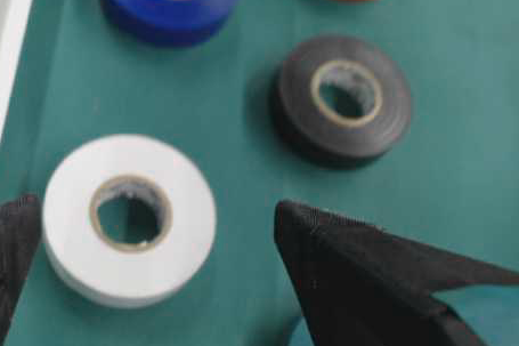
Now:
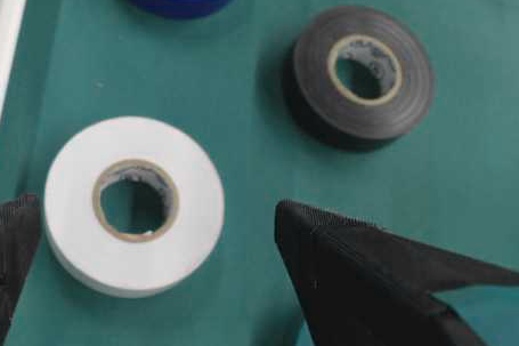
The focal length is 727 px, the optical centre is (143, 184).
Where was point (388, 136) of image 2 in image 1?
[370, 154]
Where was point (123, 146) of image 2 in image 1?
[119, 162]
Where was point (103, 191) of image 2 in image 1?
[99, 205]
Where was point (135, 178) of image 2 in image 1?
[129, 194]
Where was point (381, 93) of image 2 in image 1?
[363, 113]
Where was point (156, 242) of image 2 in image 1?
[151, 253]
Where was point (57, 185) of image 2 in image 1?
[56, 198]
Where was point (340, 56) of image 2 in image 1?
[323, 80]
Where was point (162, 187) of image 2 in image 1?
[156, 202]
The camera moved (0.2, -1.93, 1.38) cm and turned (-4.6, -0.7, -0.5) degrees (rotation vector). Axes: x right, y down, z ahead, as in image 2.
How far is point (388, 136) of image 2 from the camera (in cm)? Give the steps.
In image 1: (370, 154)
Lens distortion: small
Without the rotation = (370, 154) rotated by (4.6, 0.7, 0.5) degrees = (382, 97)
Shift in y = 97 - 136 = -39 px
Pixels from centre = 97 - 184 = -87 px
Depth = (focal length * move down - pixels from centre * move ahead) / shift = (727 * (-1.93) - (-87) * 1.38) / (-39) = (-1403.11 - (-120.06)) / (-39) = -1283.05 / (-39) = 32.9 cm
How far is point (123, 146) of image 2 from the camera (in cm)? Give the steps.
In image 1: (119, 162)
Lens distortion: small
Without the rotation = (119, 162) rotated by (4.6, 0.7, 0.5) degrees = (128, 103)
Shift in y = 103 - 146 = -43 px
Pixels from centre = 103 - 184 = -81 px
Depth = (focal length * move down - pixels from centre * move ahead) / shift = (727 * (-1.93) - (-81) * 1.38) / (-43) = (-1403.11 - (-111.78)) / (-43) = -1291.33 / (-43) = 30.0 cm
